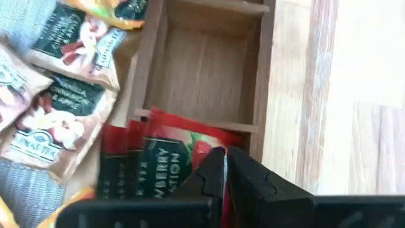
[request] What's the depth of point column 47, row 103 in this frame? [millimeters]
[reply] 150 millimeters
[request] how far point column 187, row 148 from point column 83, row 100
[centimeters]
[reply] 9.5 centimeters
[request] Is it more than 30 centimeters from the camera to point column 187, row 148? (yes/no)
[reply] no
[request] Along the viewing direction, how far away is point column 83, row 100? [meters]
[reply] 0.155 meters
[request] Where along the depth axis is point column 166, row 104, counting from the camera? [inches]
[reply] 6.3 inches
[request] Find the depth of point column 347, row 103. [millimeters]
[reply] 176 millimeters
